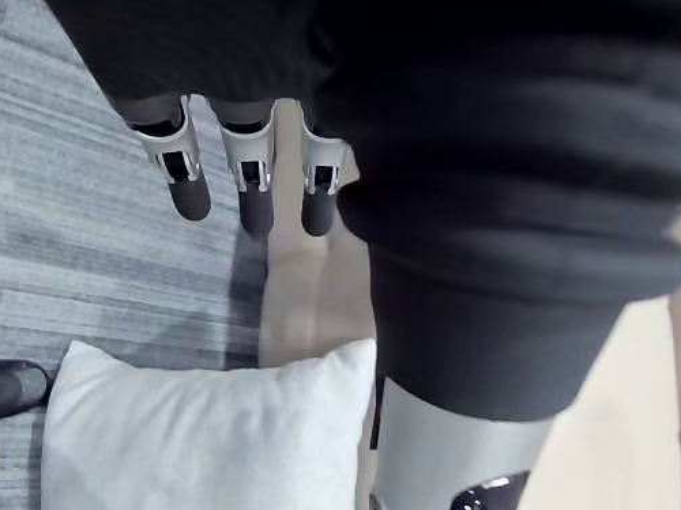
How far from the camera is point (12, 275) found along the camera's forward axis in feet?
1.60

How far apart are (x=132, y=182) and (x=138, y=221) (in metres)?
0.06

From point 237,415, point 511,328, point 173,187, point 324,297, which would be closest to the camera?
point 511,328

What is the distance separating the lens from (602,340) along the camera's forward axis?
2.69 inches

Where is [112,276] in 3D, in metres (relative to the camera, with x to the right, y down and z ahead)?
(-0.305, 0.030, 0.546)

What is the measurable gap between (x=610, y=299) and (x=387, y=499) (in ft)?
0.18

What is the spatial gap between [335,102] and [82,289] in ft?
1.85

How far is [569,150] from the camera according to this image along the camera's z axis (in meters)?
0.05

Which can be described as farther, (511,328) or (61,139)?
(61,139)

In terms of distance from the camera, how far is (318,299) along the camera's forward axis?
522 mm

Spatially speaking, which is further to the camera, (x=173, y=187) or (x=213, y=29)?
(x=173, y=187)

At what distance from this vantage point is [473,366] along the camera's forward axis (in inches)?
2.38

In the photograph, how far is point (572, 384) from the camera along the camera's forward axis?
0.07 metres

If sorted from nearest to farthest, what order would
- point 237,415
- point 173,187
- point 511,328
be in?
point 511,328
point 173,187
point 237,415

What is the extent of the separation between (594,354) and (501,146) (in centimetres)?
4.1

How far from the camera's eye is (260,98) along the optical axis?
3.45 inches

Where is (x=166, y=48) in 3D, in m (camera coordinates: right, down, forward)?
(-0.031, -0.036, 0.075)

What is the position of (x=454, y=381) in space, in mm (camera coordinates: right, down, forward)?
(17, 19, 62)

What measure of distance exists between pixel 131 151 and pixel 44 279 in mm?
212

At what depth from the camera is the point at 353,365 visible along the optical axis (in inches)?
12.71

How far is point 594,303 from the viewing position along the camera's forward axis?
61 mm

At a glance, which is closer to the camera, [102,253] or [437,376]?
[437,376]

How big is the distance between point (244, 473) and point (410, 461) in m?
0.28
